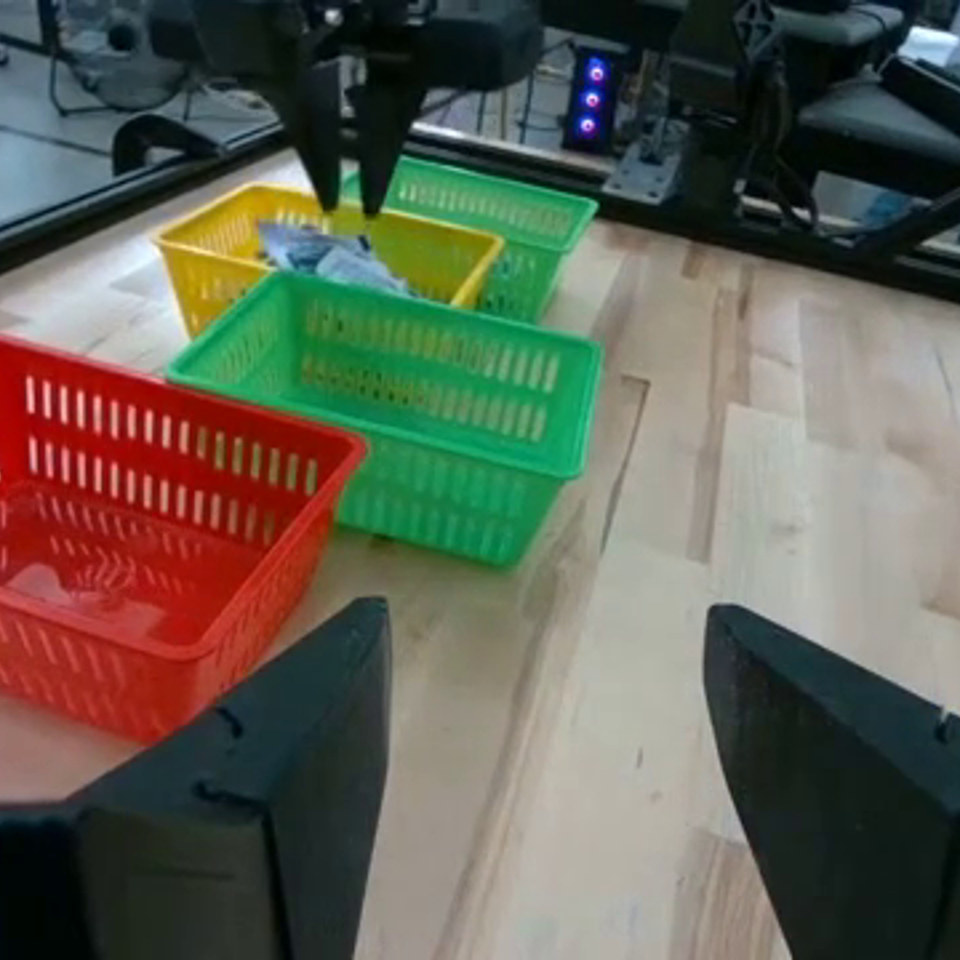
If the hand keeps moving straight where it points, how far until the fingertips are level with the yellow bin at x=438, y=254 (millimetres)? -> Approximately 407 millimetres
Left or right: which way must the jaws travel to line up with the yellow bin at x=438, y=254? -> Left
